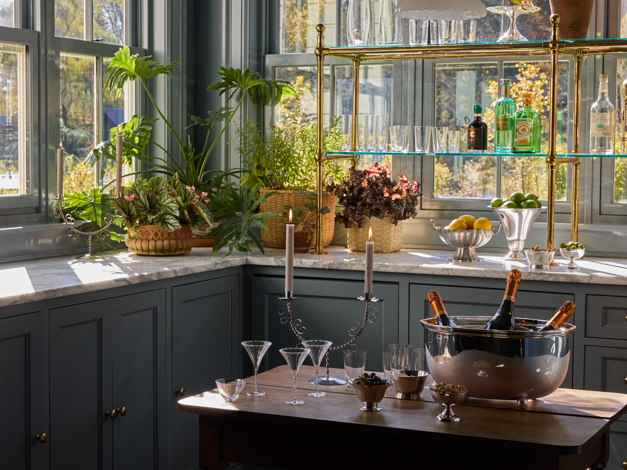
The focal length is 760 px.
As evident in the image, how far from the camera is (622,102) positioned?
3.28m

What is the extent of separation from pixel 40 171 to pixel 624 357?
2.46 m

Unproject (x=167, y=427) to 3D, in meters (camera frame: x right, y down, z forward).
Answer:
(-0.56, 0.74, 2.90)

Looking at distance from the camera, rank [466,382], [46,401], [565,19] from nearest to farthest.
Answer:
[466,382], [46,401], [565,19]

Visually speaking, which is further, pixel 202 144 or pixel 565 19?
pixel 202 144

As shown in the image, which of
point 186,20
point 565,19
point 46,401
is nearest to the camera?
point 46,401

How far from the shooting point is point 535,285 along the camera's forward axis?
295cm

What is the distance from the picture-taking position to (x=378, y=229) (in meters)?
3.48

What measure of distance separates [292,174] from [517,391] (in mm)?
2217

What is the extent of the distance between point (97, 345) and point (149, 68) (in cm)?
158

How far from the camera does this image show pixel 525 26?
361 centimetres

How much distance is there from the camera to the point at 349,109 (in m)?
3.86

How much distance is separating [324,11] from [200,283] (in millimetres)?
1700

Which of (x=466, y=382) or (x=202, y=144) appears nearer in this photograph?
(x=466, y=382)

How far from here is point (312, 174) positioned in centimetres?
375

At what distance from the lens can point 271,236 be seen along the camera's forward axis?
3.62 m

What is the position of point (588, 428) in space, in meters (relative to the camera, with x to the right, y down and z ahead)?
(0.55, 0.38, 1.51)

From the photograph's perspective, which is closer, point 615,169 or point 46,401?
point 46,401

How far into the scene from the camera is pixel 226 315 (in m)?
3.22

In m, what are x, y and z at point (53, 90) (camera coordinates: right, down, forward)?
(-1.12, -0.62, 3.25)

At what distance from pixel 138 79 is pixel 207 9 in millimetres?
548

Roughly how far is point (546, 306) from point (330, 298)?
2.89 feet

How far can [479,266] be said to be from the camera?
121 inches
